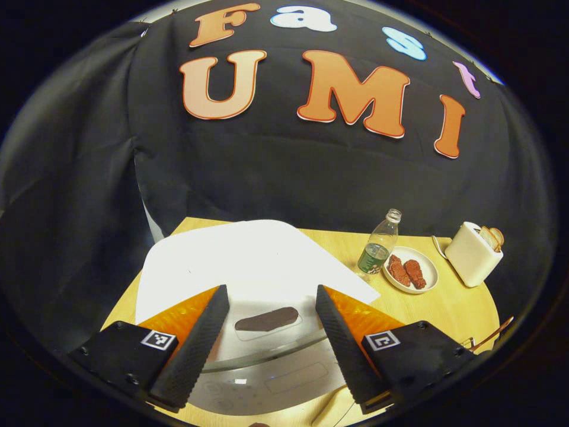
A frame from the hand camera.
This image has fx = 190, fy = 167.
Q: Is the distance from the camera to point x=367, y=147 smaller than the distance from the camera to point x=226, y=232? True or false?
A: False
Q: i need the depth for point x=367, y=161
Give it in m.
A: 0.58 m, roughly.
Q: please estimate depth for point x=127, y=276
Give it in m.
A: Roughly 0.64 m from the viewpoint.
